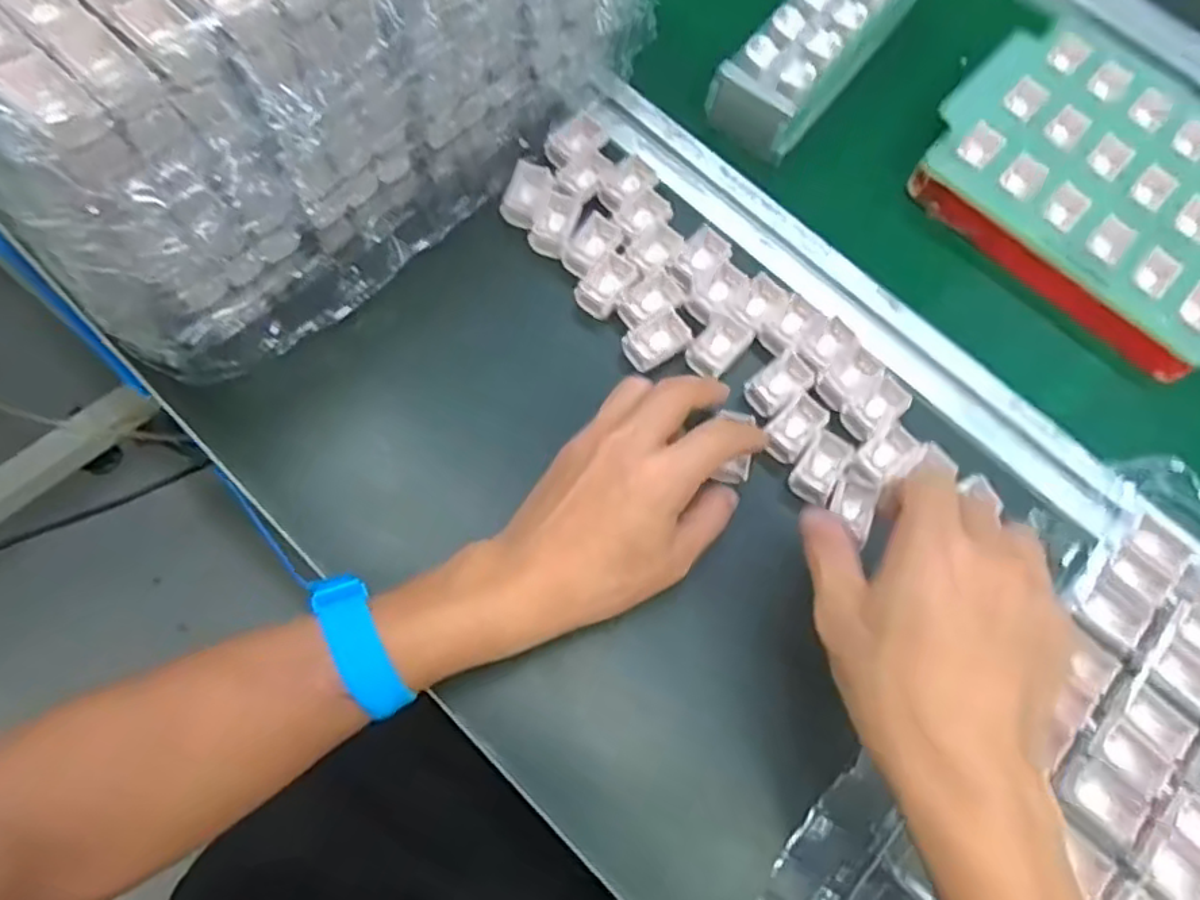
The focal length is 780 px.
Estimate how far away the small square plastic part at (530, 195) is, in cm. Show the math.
Opposite edges: (540, 165), (512, 225)
Real size ~ 3.9 cm
Size in pixels = sqrt((540 - 512)**2 + (225 - 165)**2) = 66 px
Distance from the camera = focal length * real size / size in pixels = 780 * 3.9 / 66 = 46.1 cm
